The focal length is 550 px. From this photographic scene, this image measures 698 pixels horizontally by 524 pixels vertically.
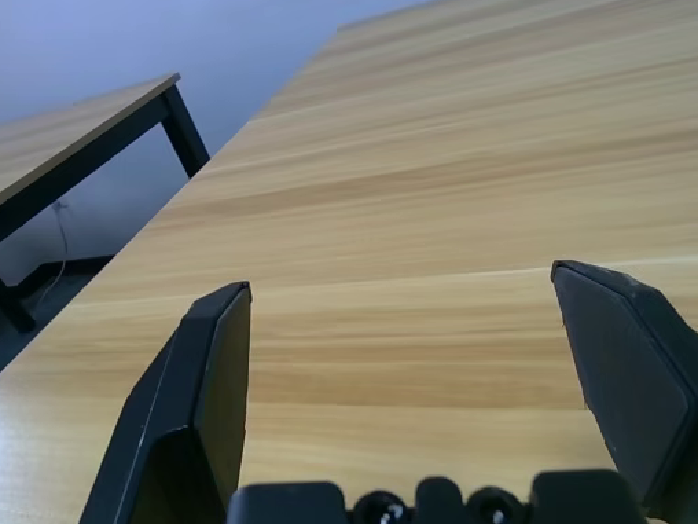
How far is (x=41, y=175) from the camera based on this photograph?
729 millimetres

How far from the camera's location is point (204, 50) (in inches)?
50.22

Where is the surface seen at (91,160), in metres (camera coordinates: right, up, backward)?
(-0.378, 0.149, -0.790)

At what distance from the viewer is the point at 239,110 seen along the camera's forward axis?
1349mm

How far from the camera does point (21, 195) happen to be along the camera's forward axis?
70.8 cm

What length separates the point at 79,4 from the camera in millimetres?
1310

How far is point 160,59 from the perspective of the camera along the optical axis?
52.48 inches

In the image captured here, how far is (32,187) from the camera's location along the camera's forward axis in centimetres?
72.1

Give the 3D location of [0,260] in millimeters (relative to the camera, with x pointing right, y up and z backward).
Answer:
(-1374, 5, -2102)

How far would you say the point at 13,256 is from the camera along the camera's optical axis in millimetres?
2084

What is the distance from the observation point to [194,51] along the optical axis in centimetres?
128.7

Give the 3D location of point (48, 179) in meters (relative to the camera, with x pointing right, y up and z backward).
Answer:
(-0.413, 0.114, -0.738)
